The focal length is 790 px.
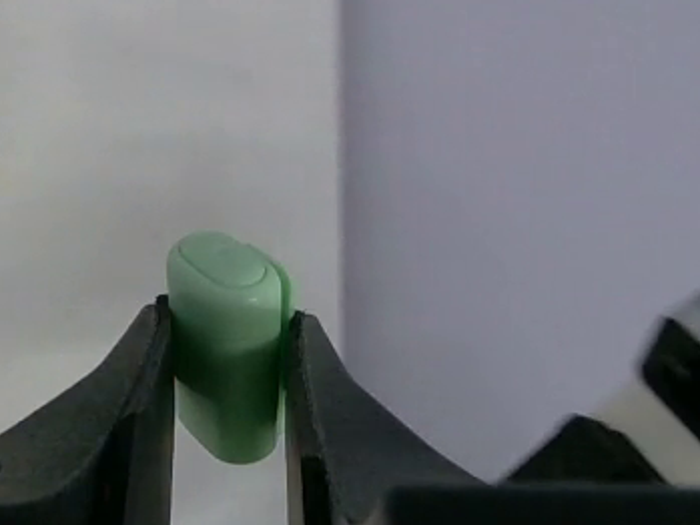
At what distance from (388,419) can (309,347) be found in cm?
3.0

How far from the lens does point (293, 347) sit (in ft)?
0.419

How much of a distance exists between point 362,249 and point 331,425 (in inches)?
29.99

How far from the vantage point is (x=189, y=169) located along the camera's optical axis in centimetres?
56.6

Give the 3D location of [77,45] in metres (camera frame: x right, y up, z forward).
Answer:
(-0.166, 0.132, 0.458)

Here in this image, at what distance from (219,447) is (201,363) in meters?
0.018

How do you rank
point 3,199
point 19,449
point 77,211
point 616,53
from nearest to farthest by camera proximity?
1. point 19,449
2. point 3,199
3. point 77,211
4. point 616,53

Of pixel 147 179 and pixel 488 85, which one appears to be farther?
pixel 488 85

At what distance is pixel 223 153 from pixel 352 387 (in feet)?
1.712

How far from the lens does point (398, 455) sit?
0.274 ft

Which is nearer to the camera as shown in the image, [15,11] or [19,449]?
[19,449]

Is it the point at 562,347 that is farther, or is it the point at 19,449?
the point at 562,347

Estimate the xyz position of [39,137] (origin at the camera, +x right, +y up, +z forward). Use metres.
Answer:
(-0.178, 0.072, 0.433)

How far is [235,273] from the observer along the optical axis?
13.0 cm

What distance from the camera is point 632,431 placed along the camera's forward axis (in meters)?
0.277

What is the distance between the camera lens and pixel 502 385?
2.637 ft

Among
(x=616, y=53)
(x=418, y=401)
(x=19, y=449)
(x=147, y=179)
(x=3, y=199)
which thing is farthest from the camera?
(x=418, y=401)

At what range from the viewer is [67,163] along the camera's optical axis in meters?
0.454

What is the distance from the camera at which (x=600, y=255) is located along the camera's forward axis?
0.757 m

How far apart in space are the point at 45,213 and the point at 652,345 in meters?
0.329

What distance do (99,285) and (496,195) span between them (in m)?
0.438

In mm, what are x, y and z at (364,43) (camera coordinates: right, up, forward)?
(14, 234, 833)

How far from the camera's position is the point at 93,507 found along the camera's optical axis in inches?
2.88
